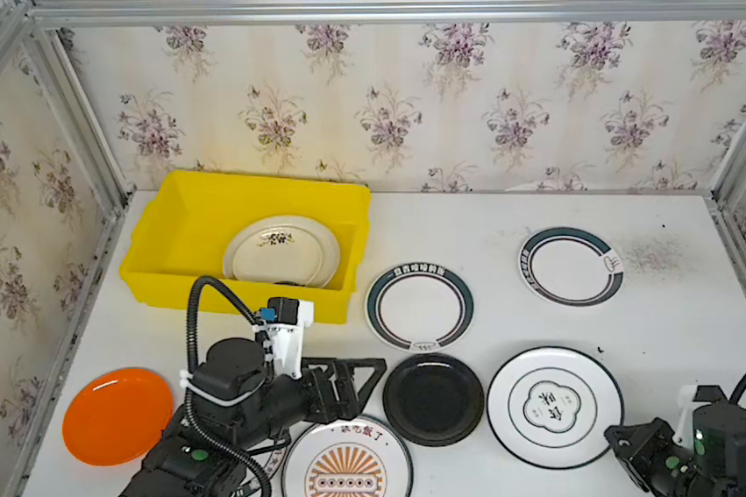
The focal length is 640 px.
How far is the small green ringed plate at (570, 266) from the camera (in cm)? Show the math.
Edges: (517, 266), (624, 266)
True span ≈ 18.9 cm
Span in pixels = 624 − 517 = 107 px
Distance from the camera = focal length × true span / span in pixels = 640 × 18.9 / 107 = 113.0 cm
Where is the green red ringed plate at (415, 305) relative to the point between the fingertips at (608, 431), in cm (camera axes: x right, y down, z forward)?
-24.5, -14.4, 24.4
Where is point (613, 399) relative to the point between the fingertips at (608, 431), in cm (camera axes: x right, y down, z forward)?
1.3, -3.7, 2.3
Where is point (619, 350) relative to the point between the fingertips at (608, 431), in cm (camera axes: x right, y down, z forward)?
7.8, -7.7, 19.3
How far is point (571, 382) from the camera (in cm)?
88.7
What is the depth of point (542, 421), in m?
0.855
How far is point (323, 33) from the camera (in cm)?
107.4
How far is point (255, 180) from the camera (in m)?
1.206
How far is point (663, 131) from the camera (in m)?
1.200
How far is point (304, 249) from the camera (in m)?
1.123
